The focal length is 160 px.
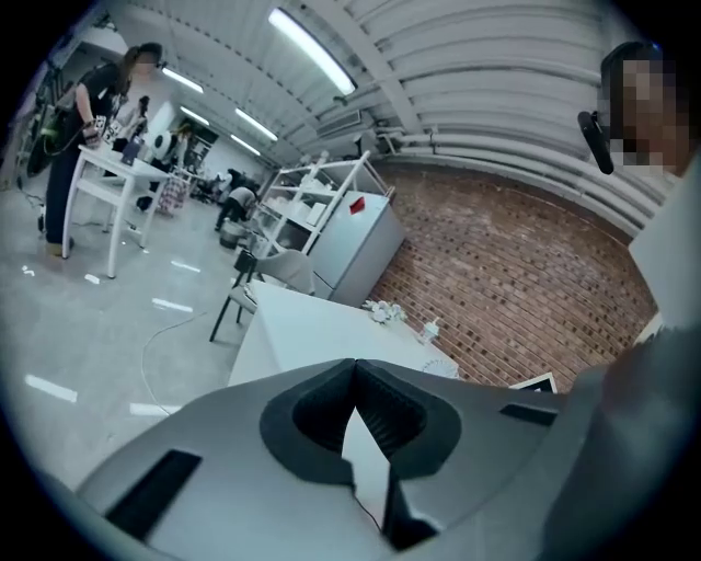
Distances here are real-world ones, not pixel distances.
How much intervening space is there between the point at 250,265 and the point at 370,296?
122.8 cm

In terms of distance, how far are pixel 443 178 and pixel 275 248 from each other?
235.2 centimetres

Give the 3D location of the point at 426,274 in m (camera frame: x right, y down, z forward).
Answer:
(0.710, -0.028, 1.530)

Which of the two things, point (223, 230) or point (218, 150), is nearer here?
point (223, 230)

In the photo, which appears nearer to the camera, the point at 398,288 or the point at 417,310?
the point at 417,310

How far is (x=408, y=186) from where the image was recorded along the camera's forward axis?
1959 mm

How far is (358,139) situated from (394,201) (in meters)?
1.049

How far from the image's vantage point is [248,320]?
137.7 centimetres

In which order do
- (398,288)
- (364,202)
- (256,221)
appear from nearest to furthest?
(364,202), (398,288), (256,221)

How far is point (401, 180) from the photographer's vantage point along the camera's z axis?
205.6cm

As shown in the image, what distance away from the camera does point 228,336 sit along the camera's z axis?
3.488 ft

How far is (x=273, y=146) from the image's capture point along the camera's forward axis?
379.2 centimetres

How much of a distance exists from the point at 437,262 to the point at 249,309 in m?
1.586

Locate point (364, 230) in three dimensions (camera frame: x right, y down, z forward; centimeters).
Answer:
(8.7, -37.8, 130.5)

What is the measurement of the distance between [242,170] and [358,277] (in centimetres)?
523.8

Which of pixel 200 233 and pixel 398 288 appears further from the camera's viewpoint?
pixel 200 233

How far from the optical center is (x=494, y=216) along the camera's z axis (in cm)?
125.4

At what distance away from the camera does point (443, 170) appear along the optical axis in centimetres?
171.5

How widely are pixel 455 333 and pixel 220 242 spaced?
12.092ft

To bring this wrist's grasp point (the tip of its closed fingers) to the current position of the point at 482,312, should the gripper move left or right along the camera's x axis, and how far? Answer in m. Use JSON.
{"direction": "right", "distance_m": 1.056}

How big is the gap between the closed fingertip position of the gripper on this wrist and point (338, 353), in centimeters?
36.0

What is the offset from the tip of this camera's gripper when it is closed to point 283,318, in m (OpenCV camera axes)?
(-0.201, 0.059, 0.318)

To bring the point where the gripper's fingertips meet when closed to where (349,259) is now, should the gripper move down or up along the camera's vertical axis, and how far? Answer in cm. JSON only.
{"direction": "up", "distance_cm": 19.9}

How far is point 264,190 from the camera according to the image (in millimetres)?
3994

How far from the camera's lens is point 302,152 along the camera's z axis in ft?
13.403

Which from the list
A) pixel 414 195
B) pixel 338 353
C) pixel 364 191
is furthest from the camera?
pixel 364 191

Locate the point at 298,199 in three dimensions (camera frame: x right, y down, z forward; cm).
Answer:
(-79.4, -112.3, 220.8)
